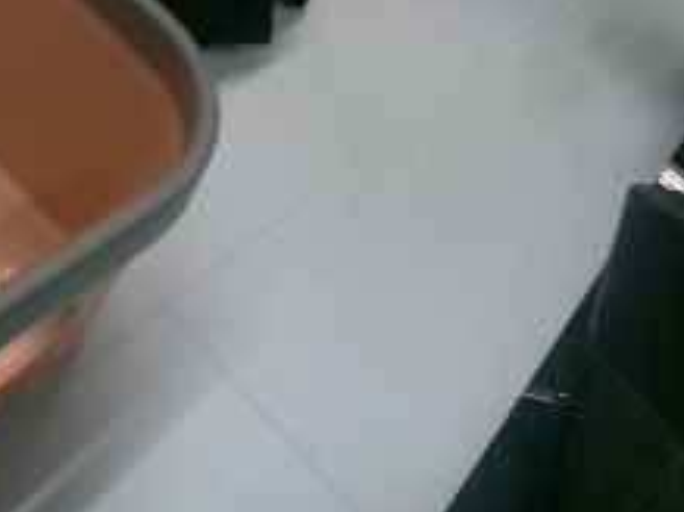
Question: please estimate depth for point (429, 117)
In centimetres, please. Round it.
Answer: 33

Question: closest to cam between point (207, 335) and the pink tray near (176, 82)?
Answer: pink tray near (176, 82)

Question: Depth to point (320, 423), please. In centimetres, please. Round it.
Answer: 21

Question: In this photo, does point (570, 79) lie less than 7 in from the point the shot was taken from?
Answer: No

